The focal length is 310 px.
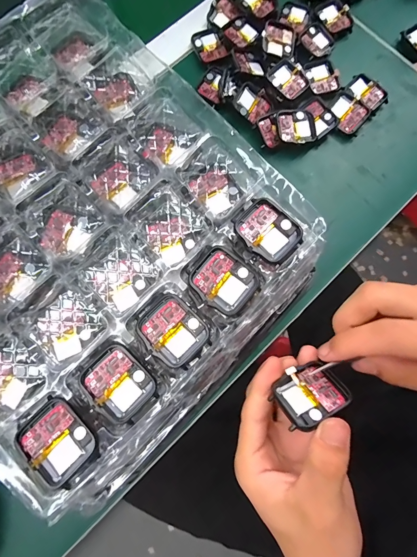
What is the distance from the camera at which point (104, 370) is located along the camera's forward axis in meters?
0.202

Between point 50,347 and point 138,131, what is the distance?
170mm

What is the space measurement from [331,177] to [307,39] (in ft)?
0.541

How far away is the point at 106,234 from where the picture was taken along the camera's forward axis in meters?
0.225

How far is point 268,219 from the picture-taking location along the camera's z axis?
22.8 cm

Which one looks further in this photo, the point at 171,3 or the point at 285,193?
the point at 171,3

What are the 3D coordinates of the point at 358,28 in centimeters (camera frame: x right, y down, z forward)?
(18.1, -30.1, 37.3)

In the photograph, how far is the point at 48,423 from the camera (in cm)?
19.3

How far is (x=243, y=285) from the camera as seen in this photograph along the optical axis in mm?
219

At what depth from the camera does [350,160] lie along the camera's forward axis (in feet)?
1.126

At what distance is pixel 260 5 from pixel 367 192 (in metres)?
0.250

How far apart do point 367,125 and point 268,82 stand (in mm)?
122

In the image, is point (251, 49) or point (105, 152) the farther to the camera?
point (251, 49)

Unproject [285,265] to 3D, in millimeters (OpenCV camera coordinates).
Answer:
(55, -9, 219)

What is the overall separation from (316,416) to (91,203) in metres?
0.210

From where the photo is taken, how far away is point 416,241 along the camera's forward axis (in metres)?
1.119

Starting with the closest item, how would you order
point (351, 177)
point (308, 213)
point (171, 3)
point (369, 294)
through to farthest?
1. point (369, 294)
2. point (308, 213)
3. point (351, 177)
4. point (171, 3)

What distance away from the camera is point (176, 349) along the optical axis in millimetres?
208

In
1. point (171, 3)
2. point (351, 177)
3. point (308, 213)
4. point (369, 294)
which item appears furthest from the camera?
point (171, 3)

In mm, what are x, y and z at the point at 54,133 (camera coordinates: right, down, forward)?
(-123, -116, 247)

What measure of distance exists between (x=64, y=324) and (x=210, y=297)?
10.0 centimetres

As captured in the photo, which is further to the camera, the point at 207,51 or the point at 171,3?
the point at 171,3

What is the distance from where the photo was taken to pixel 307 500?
0.185 m
